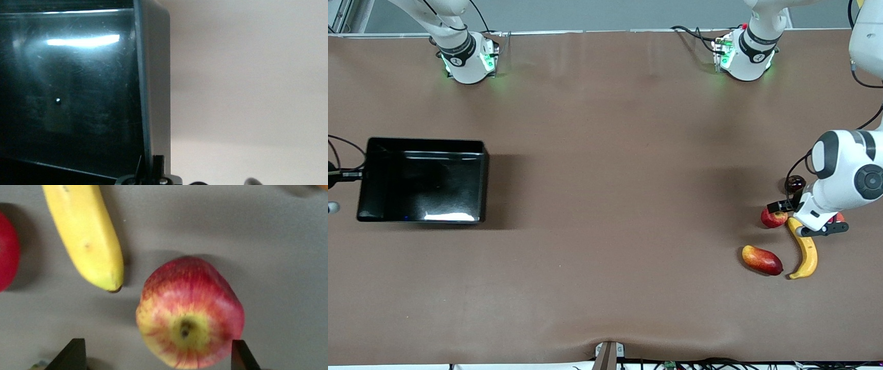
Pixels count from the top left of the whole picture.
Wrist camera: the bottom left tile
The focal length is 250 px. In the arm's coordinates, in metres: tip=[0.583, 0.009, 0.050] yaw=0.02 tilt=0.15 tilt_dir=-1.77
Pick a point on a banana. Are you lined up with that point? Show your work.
Banana: at (75, 200)
Going straight down, the gripper lands at: (158, 353)
Error right in the image ≈ -0.050 m
Error up in the image ≈ 0.100 m
Image right, in the arm's axes = (cos(yaw), sin(yaw)) = (cos(0.02), sin(0.02)) = (1.000, 0.020)
Image up, in the arm's axes = (-sin(yaw), cos(yaw)) = (-0.020, 1.000)
Move = error right × image right + error up × image up = -0.050 × (1.000, 0.020) + 0.100 × (-0.020, 1.000) = (-0.052, 0.099) m
Target = tip + move = (0.583, 0.009) + (-0.052, 0.099) = (0.531, 0.108) m
Distance to move = √((-0.052)² + 0.099²) = 0.112 m
Lined up (within 0.02 m)? 0.112 ≥ 0.02, so no
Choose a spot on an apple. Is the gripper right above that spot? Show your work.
Apple: at (190, 314)
Going straight down, the gripper lands at: (158, 353)
Error right in the image ≈ 0.021 m
Error up in the image ≈ 0.034 m
Image right, in the arm's axes = (cos(yaw), sin(yaw)) = (cos(0.02), sin(0.02)) = (1.000, 0.020)
Image up, in the arm's axes = (-sin(yaw), cos(yaw)) = (-0.020, 1.000)
Move = error right × image right + error up × image up = 0.021 × (1.000, 0.020) + 0.034 × (-0.020, 1.000) = (0.020, 0.034) m
Target = tip + move = (0.583, 0.009) + (0.020, 0.034) = (0.603, 0.043) m
Distance to move = √(0.020² + 0.034²) = 0.039 m
Lined up (within 0.02 m)? 0.039 ≥ 0.02, so no
